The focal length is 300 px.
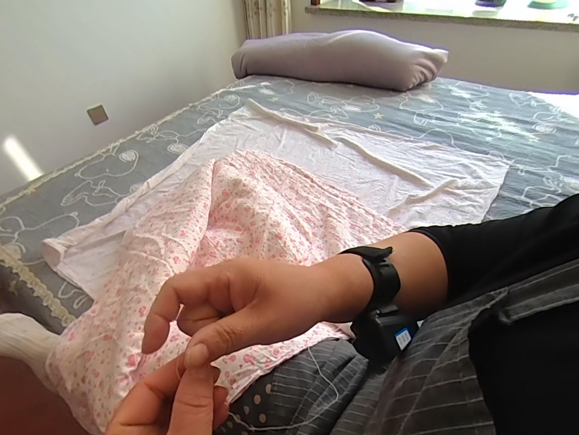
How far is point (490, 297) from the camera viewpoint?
22.1 centimetres

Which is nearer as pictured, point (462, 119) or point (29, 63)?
point (462, 119)

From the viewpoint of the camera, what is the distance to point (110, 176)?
965 millimetres

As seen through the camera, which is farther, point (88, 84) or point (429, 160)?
point (88, 84)

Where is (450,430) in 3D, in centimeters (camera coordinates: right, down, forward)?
(9.3, 12.3, 17.1)

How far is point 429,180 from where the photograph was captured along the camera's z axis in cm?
91.6

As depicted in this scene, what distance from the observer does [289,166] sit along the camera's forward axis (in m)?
0.930

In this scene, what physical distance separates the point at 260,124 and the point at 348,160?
0.424 meters

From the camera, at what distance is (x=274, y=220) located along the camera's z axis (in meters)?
0.693

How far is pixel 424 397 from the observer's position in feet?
0.613

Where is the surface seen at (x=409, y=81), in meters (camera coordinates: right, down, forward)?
(0.555, -0.628, 1.374)

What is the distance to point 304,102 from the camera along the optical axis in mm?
1340

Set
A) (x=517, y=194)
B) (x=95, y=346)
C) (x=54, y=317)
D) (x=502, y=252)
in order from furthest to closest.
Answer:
(x=517, y=194), (x=54, y=317), (x=95, y=346), (x=502, y=252)

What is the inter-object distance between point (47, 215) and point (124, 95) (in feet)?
3.758

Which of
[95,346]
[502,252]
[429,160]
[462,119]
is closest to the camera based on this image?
[502,252]

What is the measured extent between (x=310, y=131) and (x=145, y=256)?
789 millimetres

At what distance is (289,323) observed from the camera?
7.83 inches

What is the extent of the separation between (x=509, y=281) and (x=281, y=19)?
237.4cm

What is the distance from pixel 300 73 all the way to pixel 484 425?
5.346ft

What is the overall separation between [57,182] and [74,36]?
1.078m

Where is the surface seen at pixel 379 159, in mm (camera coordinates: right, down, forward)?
(302, -196, 998)

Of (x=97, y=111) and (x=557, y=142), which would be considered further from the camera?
(x=97, y=111)

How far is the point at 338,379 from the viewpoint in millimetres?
399
